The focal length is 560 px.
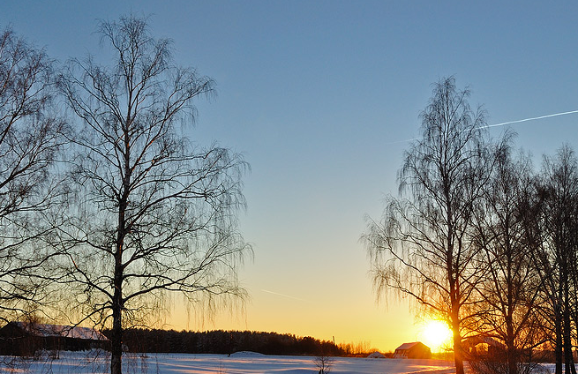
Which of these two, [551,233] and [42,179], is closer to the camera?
[42,179]

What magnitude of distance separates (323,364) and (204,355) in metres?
34.3

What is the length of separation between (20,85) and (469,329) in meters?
20.1

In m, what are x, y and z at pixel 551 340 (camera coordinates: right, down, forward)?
(8.69, 5.08, 17.83)

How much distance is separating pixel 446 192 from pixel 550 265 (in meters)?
9.55

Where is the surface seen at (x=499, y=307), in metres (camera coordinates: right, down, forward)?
(7.38, 4.21, 19.05)

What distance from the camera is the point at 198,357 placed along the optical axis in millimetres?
70433

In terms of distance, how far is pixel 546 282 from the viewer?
23.3 metres

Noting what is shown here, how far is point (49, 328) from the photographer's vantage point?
66.8 ft

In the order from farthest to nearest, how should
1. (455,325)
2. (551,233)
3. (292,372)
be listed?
(292,372), (551,233), (455,325)

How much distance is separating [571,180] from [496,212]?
13636 millimetres

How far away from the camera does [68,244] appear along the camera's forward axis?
768 inches

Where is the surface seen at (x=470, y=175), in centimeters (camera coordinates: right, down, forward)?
(792, -50, 2413)

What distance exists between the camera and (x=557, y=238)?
31368 millimetres

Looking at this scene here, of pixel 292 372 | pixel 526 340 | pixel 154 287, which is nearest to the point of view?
pixel 526 340

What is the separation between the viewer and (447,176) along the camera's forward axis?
24767 mm

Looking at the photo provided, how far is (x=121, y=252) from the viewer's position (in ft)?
65.3

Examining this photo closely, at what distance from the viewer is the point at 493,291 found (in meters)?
20.6

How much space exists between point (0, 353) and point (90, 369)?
15925mm

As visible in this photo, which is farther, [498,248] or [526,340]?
[498,248]

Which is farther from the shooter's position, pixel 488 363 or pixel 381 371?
pixel 381 371

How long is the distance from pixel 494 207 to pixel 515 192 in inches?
41.0

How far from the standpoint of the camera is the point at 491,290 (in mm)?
21112
